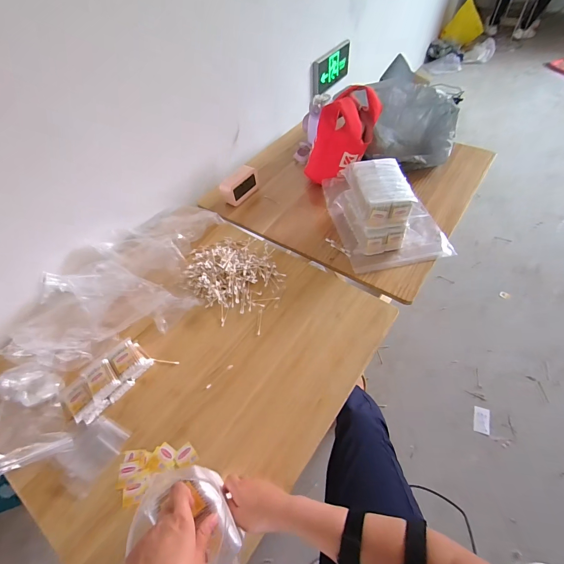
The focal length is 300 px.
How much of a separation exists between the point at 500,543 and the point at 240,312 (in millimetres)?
1084

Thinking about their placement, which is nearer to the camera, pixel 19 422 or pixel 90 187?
pixel 19 422

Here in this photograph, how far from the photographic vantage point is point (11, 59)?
2.376ft

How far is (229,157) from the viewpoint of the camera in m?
1.170

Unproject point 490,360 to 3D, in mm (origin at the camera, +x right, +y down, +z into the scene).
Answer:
(884, 336, 1217)

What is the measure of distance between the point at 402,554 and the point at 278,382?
36.9 centimetres

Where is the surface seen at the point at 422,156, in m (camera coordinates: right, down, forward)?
(0.494, -0.432, 1.064)

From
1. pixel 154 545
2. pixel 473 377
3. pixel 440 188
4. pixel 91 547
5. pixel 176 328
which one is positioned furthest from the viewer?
pixel 473 377

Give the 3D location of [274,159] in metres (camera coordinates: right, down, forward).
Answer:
(-0.026, -0.473, 1.215)

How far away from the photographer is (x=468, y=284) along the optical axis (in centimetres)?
148.8

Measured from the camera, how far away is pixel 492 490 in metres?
0.962

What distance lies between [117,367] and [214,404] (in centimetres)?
23.0

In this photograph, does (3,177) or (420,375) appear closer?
(3,177)

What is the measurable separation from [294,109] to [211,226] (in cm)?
87.3

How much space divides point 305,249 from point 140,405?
578 millimetres

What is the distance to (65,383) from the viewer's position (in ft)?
2.325

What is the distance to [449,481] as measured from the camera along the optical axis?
1020 mm

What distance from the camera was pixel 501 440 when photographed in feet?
3.303

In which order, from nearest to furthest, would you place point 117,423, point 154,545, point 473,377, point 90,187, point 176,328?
point 154,545
point 117,423
point 176,328
point 90,187
point 473,377

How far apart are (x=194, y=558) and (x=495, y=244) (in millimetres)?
1805

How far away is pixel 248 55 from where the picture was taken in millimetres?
1292

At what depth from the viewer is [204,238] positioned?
3.122 feet

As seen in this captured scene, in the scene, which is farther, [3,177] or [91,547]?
[3,177]
